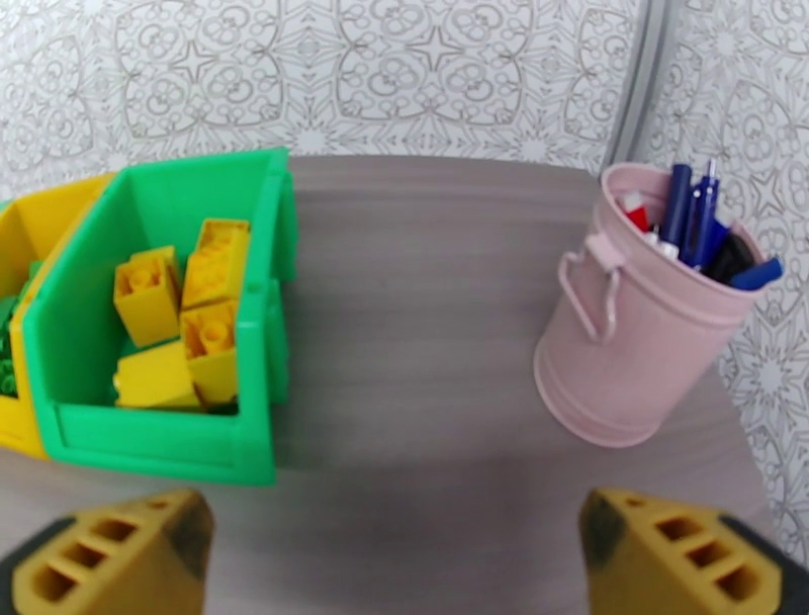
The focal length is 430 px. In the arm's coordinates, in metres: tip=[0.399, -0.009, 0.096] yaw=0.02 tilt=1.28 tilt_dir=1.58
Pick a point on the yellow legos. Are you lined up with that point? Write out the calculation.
Yellow legos: at (187, 325)
Going straight down, the gripper lands at: (399, 575)
Error right in the picture ≈ -0.100 m
Error up in the picture ≈ 0.095 m
Picture right, in the arm's axes = (cos(yaw), sin(yaw)) = (cos(0.02), sin(0.02)) = (1.000, 0.020)
Picture up, in the arm's axes = (-sin(yaw), cos(yaw)) = (-0.020, 1.000)
Move = error right * picture right + error up * picture up = -0.100 * (1.000, 0.020) + 0.095 * (-0.020, 1.000) = (-0.102, 0.093) m
Goal = tip + move = (0.399, -0.009) + (-0.102, 0.093) = (0.297, 0.084) m
Distance to move = sqrt((-0.102)^2 + 0.093^2) = 0.138 m
Lined up (within 0.02 m)? 0.138 >= 0.02, so no
